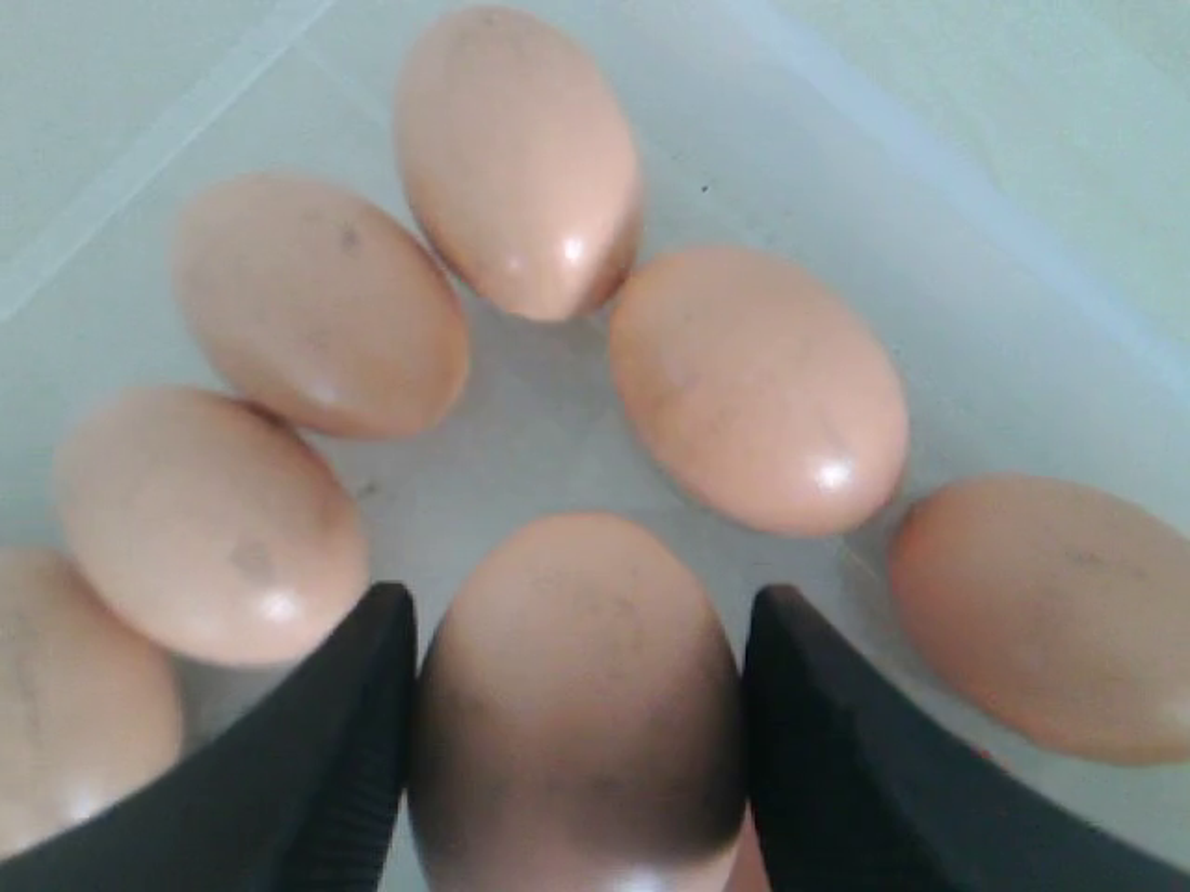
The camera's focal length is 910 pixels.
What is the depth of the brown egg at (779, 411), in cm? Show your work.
Real span ≈ 5.8 cm
Edges: (640, 271), (876, 508)
Span in the image = sqrt((876 - 640)^2 + (508 - 271)^2) = 334 px
Distance from the camera = focal length * real span / span in the image = 910 * 5.8 / 334 = 15.8 cm
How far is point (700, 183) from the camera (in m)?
0.201
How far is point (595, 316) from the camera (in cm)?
19.8
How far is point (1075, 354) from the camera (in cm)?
19.1
